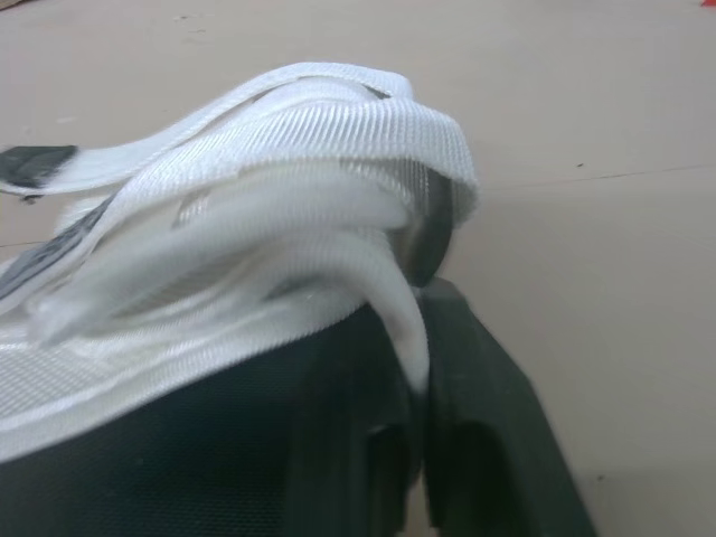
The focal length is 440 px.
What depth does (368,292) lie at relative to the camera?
0.227 feet

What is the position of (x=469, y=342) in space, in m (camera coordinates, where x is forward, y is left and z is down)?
(0.065, -0.016, 0.011)

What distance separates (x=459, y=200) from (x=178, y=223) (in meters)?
0.05

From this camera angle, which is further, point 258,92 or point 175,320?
point 258,92

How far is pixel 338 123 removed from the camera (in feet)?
0.23

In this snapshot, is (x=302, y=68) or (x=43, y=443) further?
(x=302, y=68)

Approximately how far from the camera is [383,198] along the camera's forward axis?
0.07 m

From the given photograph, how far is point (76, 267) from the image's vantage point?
91mm

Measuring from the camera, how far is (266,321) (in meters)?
0.08

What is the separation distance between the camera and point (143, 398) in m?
0.08

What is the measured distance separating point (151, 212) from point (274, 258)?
0.081ft

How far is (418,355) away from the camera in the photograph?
0.214ft

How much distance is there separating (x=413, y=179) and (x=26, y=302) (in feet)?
0.29

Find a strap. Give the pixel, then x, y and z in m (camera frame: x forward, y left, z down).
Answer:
[279, 123], at (0.074, 0.013, -0.024)

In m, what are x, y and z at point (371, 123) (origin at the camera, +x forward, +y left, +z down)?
(0.071, -0.002, -0.023)

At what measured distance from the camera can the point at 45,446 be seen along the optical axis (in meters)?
0.08
